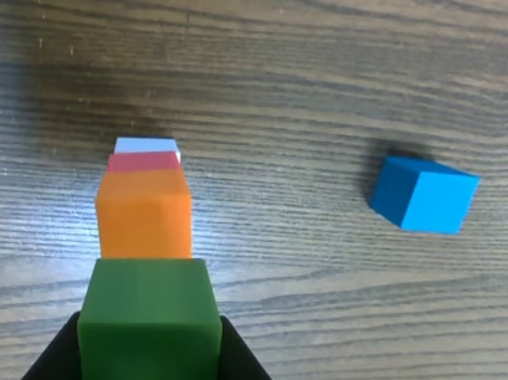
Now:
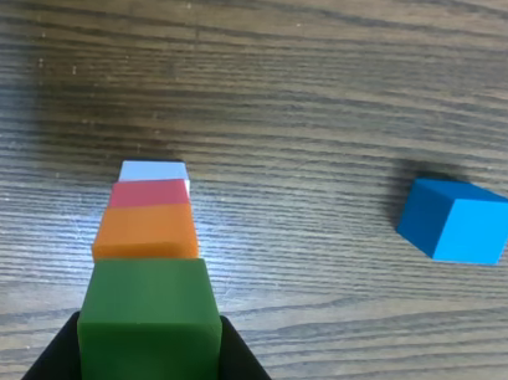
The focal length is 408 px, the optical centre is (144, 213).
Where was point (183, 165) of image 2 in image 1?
[174, 143]
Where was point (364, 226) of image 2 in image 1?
[340, 202]
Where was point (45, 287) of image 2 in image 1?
[40, 260]
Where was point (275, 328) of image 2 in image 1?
[258, 299]
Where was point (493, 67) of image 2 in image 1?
[454, 54]
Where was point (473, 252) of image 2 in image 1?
[437, 222]
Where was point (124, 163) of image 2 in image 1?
[118, 140]
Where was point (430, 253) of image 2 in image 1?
[398, 225]
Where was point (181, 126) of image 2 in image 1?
[172, 104]
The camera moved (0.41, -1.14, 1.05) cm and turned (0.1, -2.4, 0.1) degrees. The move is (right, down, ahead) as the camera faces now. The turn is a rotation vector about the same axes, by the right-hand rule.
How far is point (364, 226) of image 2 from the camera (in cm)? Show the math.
Match in image 1: (340, 202)
Lens distortion: small
Corrected for the turn = (340, 202) rotated by (-0.1, 2.4, -0.1) degrees = (361, 202)
Parallax in y = 202 − 226 = -24 px
Pixels from centre = 202 − 213 = -11 px
Depth = (focal length × move down − pixels from centre × move ahead) / parallax = (408 × (-1.14) − (-11) × 1.05) / (-24) = (-465.12 − (-11.55)) / (-24) = -453.57 / (-24) = 18.9 cm
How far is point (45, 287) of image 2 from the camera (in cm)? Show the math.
Match in image 1: (40, 260)
Lens distortion: small
Corrected for the turn = (40, 260) rotated by (-0.1, 2.4, -0.1) degrees = (58, 260)
Parallax in y = 260 − 287 = -27 px
Pixels from centre = 260 − 213 = 47 px
Depth = (focal length × move down − pixels from centre × move ahead) / parallax = (408 × (-1.14) − 47 × 1.05) / (-27) = (-465.12 − 49.35) / (-27) = -514.47 / (-27) = 19.1 cm
